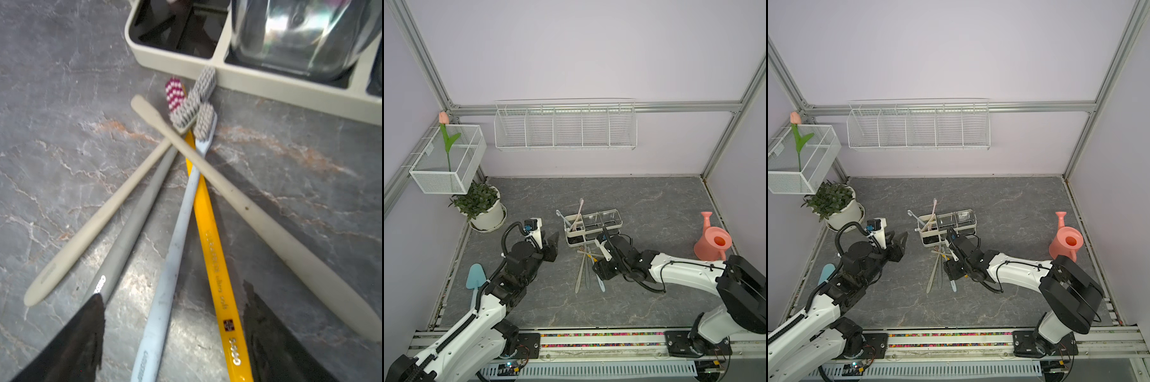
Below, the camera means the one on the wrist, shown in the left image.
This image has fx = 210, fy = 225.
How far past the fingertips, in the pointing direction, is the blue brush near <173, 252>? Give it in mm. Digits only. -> 39
